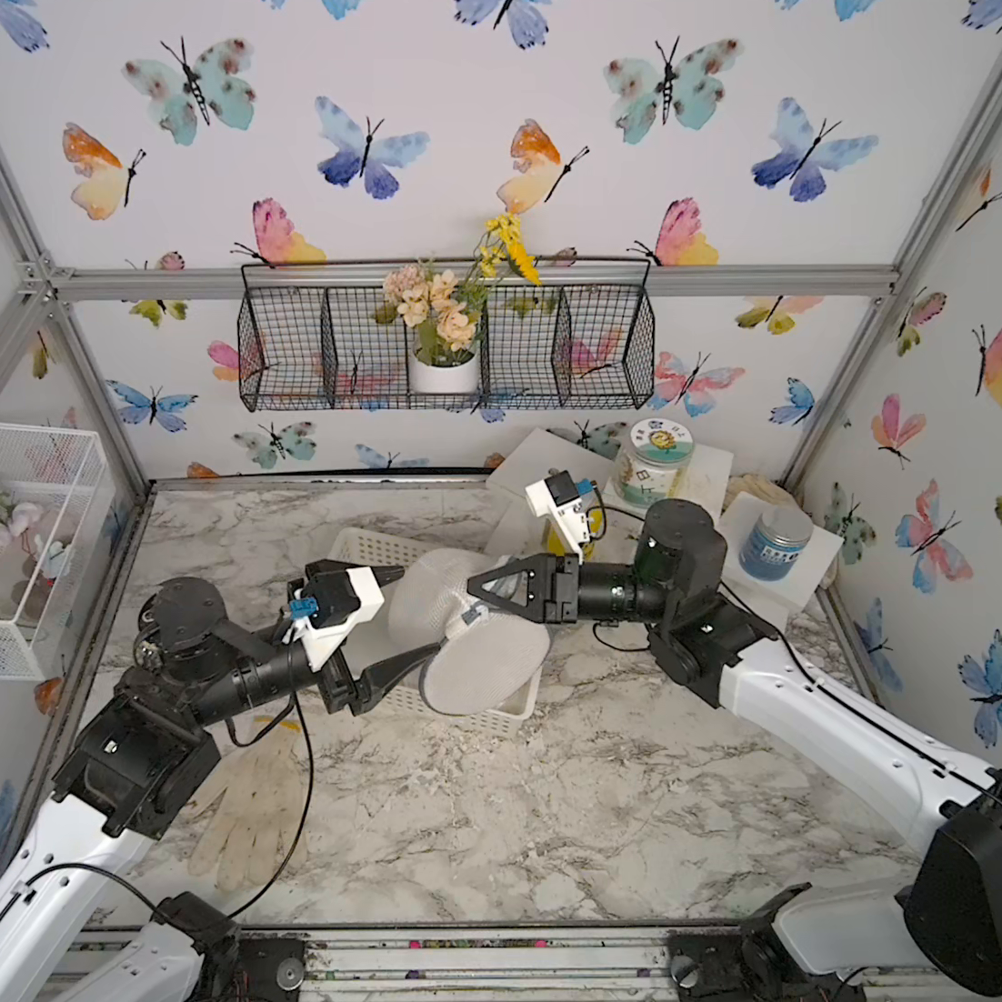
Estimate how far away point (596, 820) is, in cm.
86.4
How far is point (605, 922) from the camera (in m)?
0.802
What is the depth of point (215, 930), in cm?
66.2
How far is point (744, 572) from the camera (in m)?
0.914
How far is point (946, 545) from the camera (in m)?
0.896
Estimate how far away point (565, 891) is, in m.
0.813
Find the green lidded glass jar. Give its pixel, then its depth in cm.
(659, 446), 83.6 cm
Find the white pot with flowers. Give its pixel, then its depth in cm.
(438, 308), 82.4 cm
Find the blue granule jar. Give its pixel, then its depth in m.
(768, 551), 0.862 m
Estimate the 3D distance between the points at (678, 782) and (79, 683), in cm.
87.6
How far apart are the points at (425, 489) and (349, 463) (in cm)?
14.7
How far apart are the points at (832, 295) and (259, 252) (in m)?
0.825
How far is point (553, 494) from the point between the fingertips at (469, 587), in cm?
12.2
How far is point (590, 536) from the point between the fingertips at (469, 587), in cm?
12.9
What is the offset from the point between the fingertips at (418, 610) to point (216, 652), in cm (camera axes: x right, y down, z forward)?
-13.5, 1.8, -12.1
